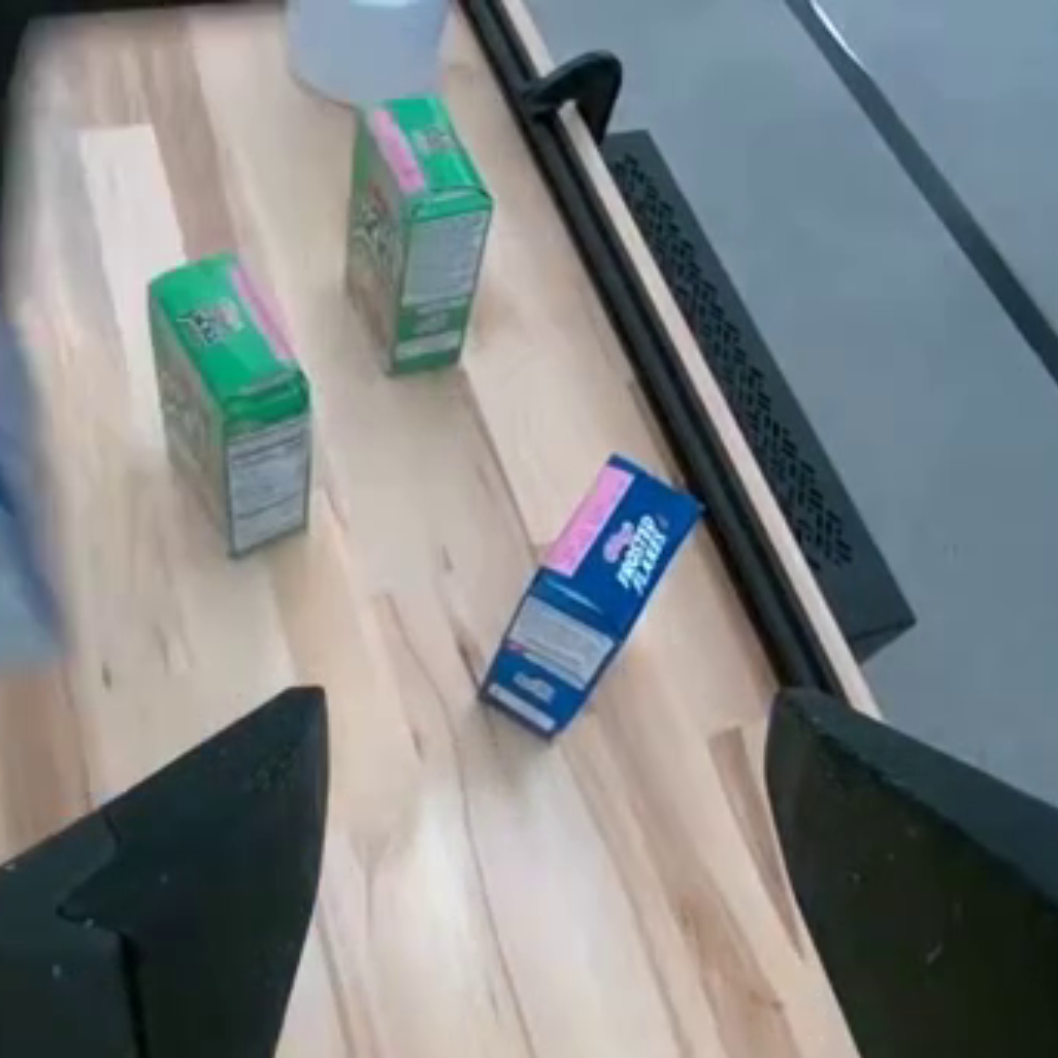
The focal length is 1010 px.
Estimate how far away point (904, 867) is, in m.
0.078
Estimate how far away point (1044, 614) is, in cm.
166.3
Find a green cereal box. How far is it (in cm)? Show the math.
Position in the image: (419, 227)
Endpoints: (410, 370), (427, 95)
Size in the image = sqrt((427 - 410)^2 + (370 - 95)^2) = 276 px
True size: about 13.6 cm
Depth = focal length * true size / size in the image = 1010 * 13.6 / 276 = 49.8 cm
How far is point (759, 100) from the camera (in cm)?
219.2
